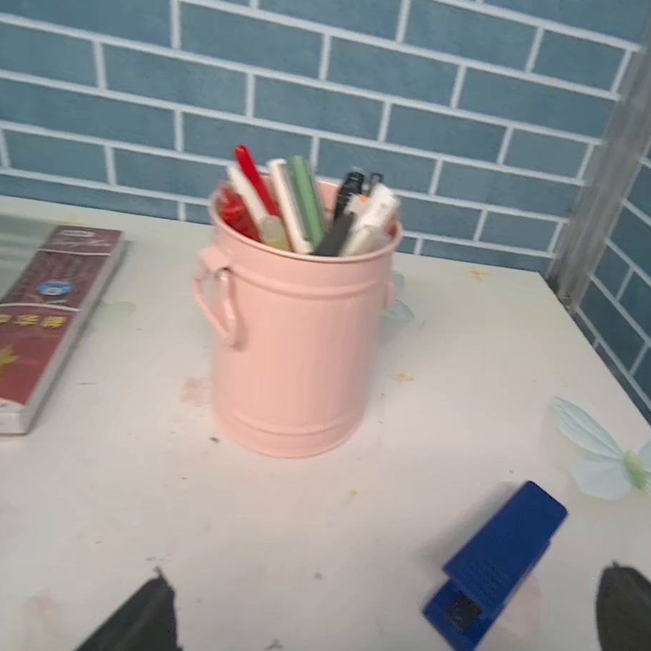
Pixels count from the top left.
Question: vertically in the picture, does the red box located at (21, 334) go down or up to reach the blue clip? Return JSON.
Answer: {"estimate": "down"}

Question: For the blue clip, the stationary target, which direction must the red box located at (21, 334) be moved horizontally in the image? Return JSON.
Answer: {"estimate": "right"}

